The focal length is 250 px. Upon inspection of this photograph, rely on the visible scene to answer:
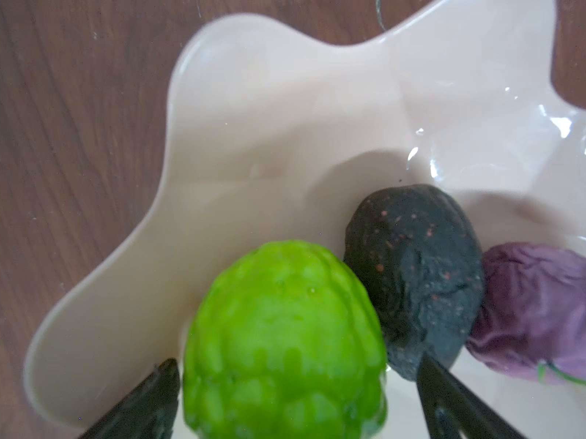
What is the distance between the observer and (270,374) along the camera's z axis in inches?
2.83

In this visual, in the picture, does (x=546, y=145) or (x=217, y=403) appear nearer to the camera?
(x=217, y=403)

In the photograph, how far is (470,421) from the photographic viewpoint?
63 mm

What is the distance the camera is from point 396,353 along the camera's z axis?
104 millimetres

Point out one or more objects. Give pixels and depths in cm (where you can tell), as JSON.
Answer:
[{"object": "dark avocado", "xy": [414, 273], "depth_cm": 9.7}, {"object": "purple round fruit", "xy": [551, 319], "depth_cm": 9.6}, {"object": "bumpy green fruit", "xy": [285, 323], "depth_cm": 7.7}, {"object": "pale fruit bowl", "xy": [220, 95]}]

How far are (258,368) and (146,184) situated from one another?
110 mm

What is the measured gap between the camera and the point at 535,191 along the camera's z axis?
123 millimetres

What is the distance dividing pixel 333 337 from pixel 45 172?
16.1 centimetres

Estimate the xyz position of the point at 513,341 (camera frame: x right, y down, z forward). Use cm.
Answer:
(9.5, 4.9, 10.1)

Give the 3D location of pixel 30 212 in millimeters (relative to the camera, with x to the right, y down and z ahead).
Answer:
(-136, -4, 132)

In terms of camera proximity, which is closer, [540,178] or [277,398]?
[277,398]

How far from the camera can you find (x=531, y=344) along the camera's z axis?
9.8 centimetres

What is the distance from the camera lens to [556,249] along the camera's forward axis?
0.107m

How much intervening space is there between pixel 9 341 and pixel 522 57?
273mm

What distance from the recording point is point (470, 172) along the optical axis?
0.408ft

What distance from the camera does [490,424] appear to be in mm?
59

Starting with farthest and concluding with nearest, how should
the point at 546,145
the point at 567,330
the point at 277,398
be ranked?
the point at 546,145, the point at 567,330, the point at 277,398

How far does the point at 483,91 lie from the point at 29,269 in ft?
0.767
